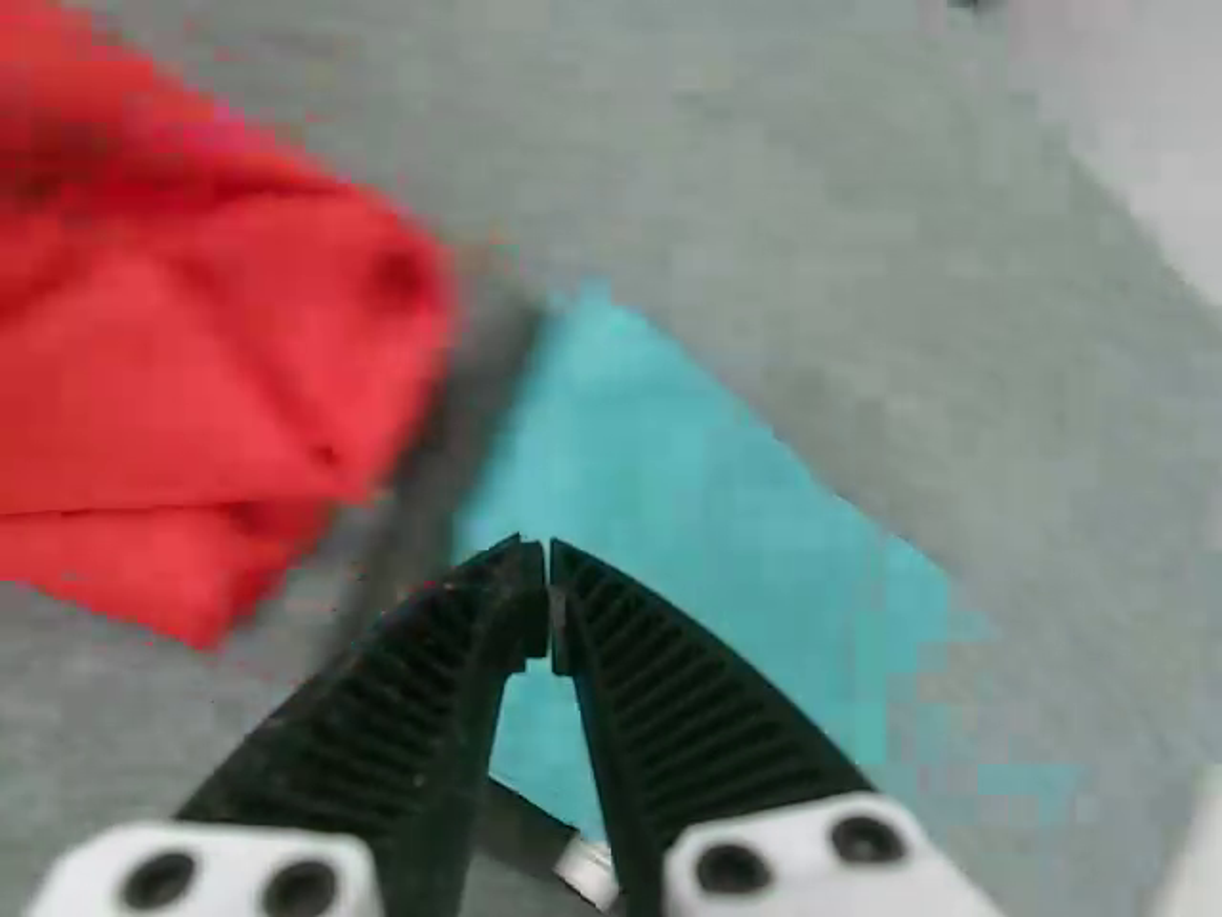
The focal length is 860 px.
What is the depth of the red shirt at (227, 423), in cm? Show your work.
Actual span ≈ 14.5 cm
Endpoints: (227, 107), (227, 633)
Apparent span = 633 - 107 = 526 px
Depth = focal length × actual span / apparent span = 860 × 14.5 / 526 = 23.7 cm
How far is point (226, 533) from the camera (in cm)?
23.3
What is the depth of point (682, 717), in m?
0.096
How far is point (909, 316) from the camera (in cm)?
35.1
